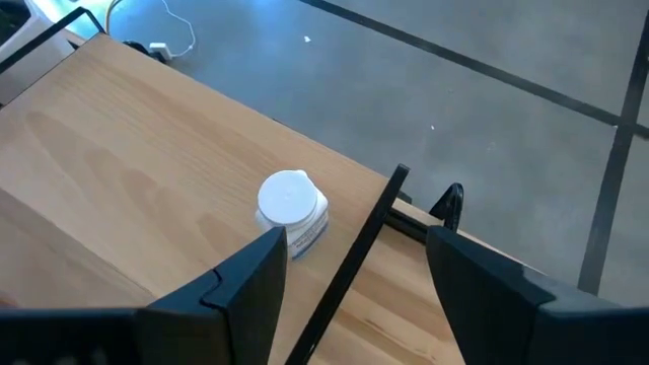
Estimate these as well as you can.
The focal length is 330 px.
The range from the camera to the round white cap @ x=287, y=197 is 8.7 inches.
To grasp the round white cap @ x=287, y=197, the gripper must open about 1.6 inches.
